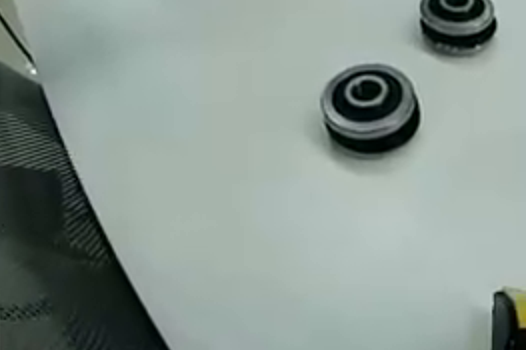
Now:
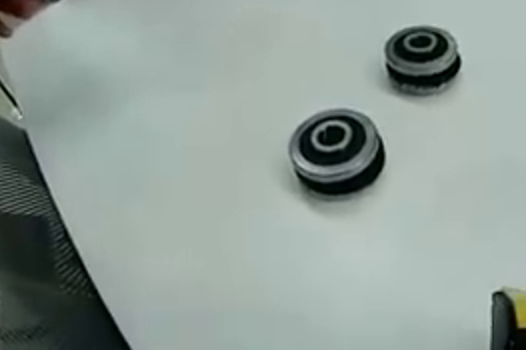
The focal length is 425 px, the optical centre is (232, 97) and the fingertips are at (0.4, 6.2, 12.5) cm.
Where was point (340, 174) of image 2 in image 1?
[374, 131]
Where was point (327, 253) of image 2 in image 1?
[356, 215]
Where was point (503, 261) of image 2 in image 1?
out of view
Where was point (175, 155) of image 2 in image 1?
[196, 109]
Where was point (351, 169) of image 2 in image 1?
[386, 126]
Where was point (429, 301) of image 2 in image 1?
[455, 273]
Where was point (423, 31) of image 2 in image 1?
out of view
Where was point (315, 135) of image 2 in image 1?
[348, 88]
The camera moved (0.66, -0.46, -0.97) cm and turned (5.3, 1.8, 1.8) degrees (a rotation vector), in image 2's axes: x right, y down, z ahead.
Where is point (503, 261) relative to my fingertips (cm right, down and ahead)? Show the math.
Same point in image 1: out of view, so can't triangulate
Depth by eye ≈ 13.1 cm
Right of the camera ≈ 10.5 cm
Down from the camera ≈ 6.3 cm
Offset = (right, down, depth) − fingertips = (10.5, 6.3, 13.1) − (0.4, 6.2, 12.5) = (10.1, 0.1, 0.6) cm
Between the fingers? no
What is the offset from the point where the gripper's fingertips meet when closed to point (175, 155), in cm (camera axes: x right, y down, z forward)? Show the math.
Same point in image 1: (196, 109)
Lens distortion: small
With the camera's turn undone = (196, 109) rotated by (-5.3, -1.8, -1.8) degrees = (183, 150)
Disparity in x = 183 − 175 = 8 px, too small to triangulate
Depth by eye ≈ 24.7 cm
Right of the camera = (x − centre x) × depth / focal length = (175 − 232) × 24.7 / 425 = -3.3 cm
Down from the camera = (y − centre y) × depth / focal length = (155 − 97) × 24.7 / 425 = 3.4 cm
Offset = (right, down, depth) − fingertips = (-3.3, 3.4, 24.7) − (0.4, 6.2, 12.5) = (-3.7, -2.8, 12.2) cm
Between the fingers? no
